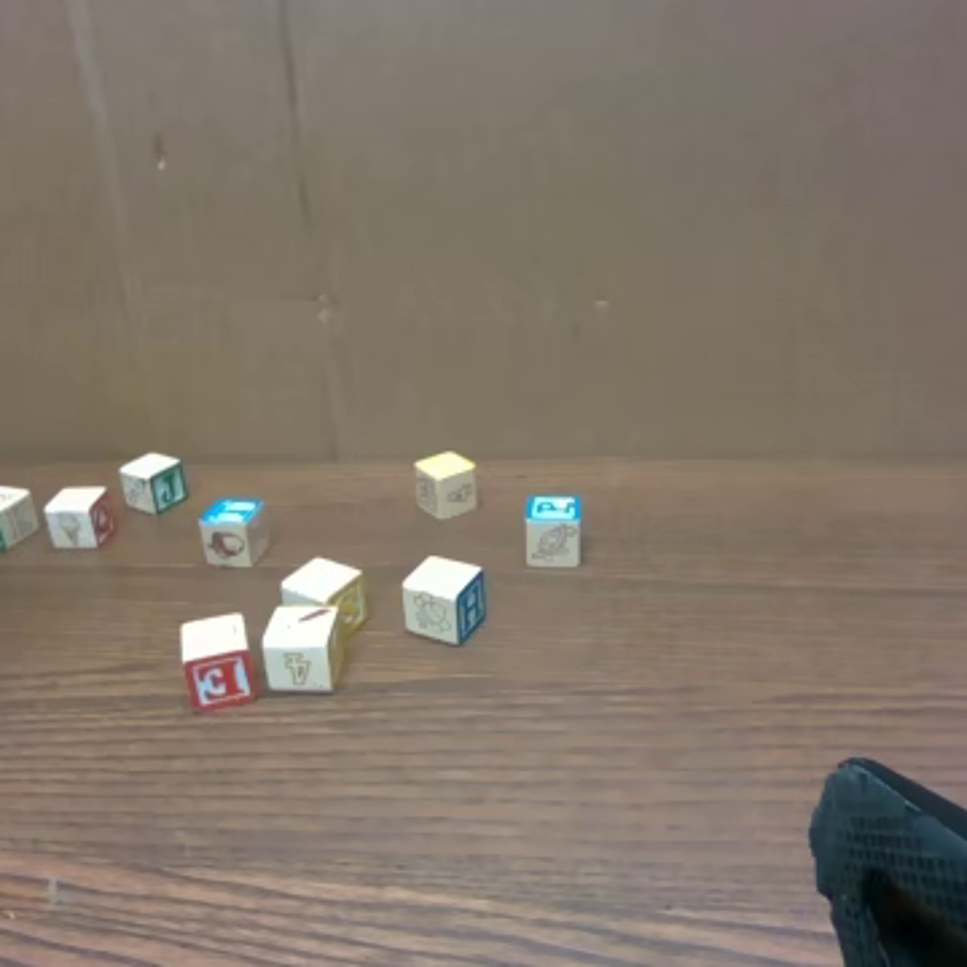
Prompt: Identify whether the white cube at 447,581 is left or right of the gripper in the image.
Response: right

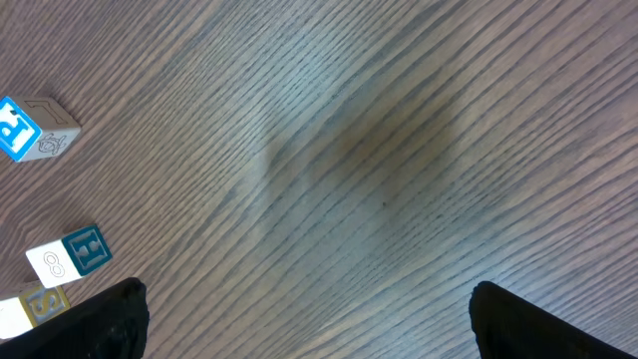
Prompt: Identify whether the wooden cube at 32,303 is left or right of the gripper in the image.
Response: left

